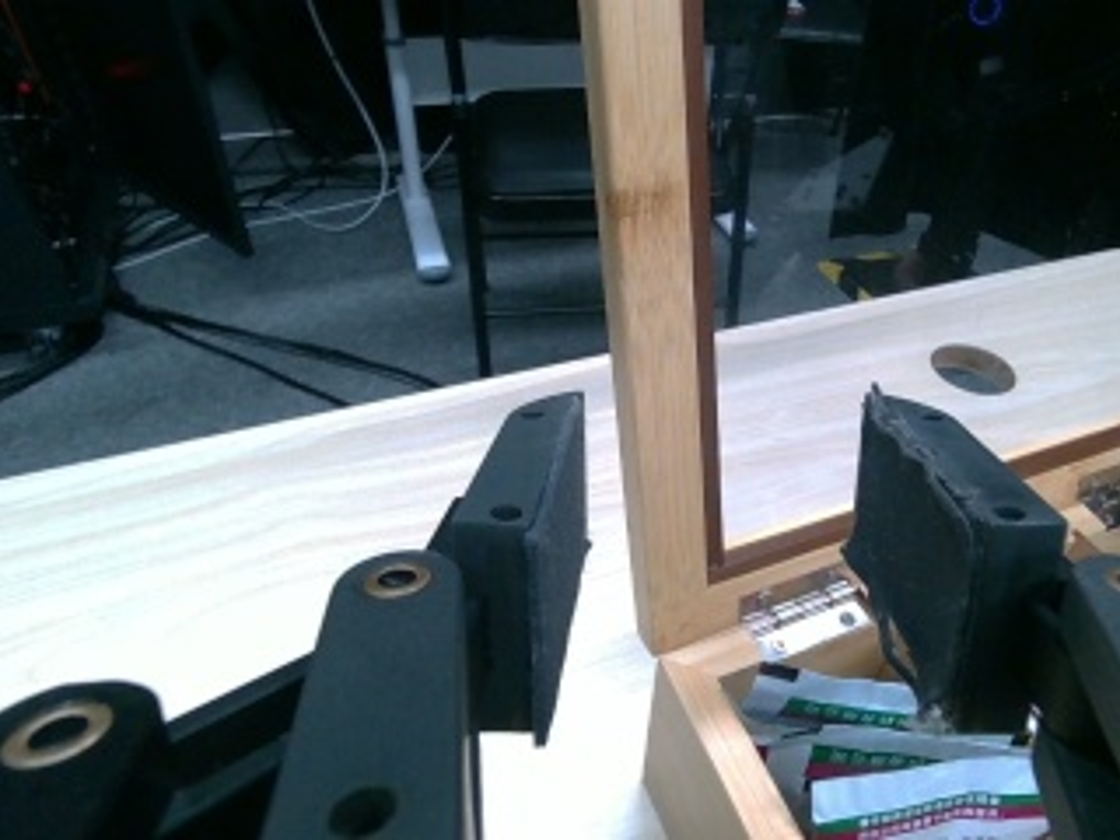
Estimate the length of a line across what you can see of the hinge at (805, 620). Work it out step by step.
Physical size ≈ 1.9 cm
Edges: (792, 583), (815, 645)
Size in pixels = √((815 - 792)² + (645 - 583)²) = 66 px
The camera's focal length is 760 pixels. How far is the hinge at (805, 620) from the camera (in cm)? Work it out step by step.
Depth = focal length · physical size / size in pixels = 760 · 1.9 / 66 = 21.9 cm
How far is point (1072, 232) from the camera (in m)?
0.233
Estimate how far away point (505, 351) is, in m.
1.468
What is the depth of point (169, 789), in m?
0.058
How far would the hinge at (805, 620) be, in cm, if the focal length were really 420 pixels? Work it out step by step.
Depth = focal length · physical size / size in pixels = 420 · 1.9 / 66 = 12.1 cm
